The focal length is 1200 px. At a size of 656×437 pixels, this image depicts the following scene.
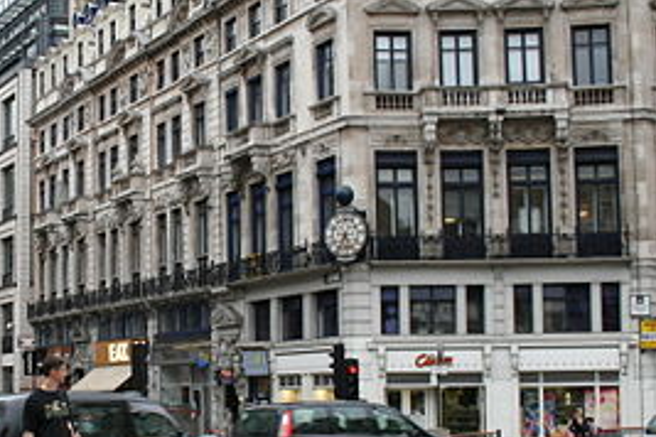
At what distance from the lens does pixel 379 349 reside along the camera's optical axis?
3972 centimetres

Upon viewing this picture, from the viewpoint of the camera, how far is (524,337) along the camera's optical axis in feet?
132

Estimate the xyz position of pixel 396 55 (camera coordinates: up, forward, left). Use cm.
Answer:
(552, 4179, -225)

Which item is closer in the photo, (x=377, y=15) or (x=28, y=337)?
(x=377, y=15)

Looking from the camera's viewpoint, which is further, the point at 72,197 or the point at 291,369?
the point at 72,197

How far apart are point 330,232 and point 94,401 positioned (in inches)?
989

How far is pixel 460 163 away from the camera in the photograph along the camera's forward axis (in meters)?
41.2

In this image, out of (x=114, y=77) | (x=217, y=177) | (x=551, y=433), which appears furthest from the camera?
(x=114, y=77)

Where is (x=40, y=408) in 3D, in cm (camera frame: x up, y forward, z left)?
(-172, 1053, 259)

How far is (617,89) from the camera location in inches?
1641

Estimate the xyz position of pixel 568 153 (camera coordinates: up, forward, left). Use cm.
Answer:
(209, 4110, -778)

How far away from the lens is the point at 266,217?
45.4m

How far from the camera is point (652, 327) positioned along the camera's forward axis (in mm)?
40232

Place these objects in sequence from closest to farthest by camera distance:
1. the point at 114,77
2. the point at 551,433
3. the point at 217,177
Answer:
1. the point at 551,433
2. the point at 217,177
3. the point at 114,77

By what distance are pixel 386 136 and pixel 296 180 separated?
413cm

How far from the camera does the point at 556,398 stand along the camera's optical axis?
133 ft

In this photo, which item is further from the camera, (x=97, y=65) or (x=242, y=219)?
(x=97, y=65)

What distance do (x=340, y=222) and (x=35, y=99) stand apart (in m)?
35.7

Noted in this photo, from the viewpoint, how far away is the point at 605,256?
40628 mm

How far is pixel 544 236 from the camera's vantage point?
40726 millimetres

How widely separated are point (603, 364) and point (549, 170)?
659 centimetres

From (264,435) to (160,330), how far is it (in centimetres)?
3116

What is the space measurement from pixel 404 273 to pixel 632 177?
8043 mm
